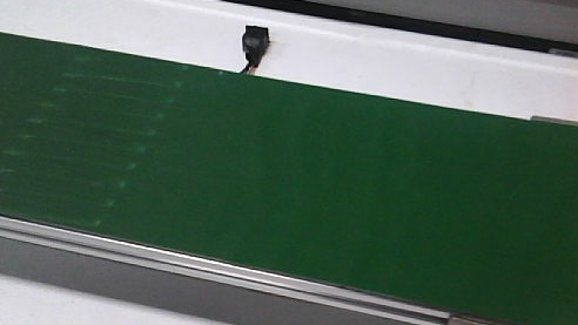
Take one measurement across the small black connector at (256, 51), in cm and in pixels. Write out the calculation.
Physical size: about 3.8 cm
Edge pixels: (256, 26), (256, 67)
Apparent size = 67 - 26 = 41 px
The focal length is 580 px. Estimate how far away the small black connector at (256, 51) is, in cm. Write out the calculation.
Distance = focal length * physical size / apparent size = 580 * 3.8 / 41 = 53.8 cm
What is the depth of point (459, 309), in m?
0.290
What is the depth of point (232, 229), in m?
0.317
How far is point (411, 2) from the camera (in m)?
0.524
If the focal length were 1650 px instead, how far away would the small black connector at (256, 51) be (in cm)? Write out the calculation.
Distance = focal length * physical size / apparent size = 1650 * 3.8 / 41 = 152.9 cm
